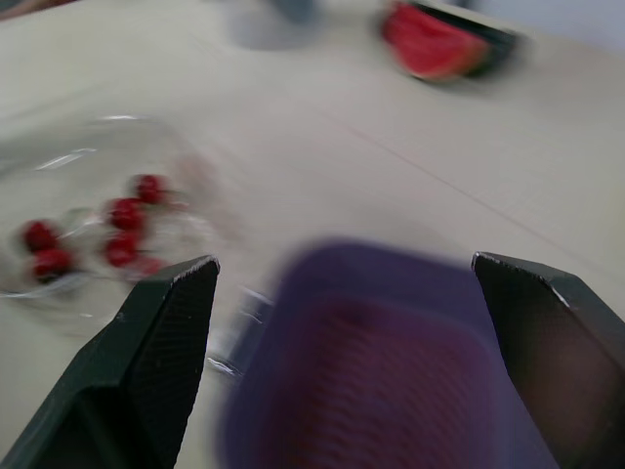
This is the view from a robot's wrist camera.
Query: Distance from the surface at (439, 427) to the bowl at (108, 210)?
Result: 0.313 meters
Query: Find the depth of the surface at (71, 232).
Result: 0.341 meters
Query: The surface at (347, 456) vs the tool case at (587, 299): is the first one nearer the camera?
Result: not in this picture
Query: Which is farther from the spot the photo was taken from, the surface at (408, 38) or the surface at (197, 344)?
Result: the surface at (408, 38)
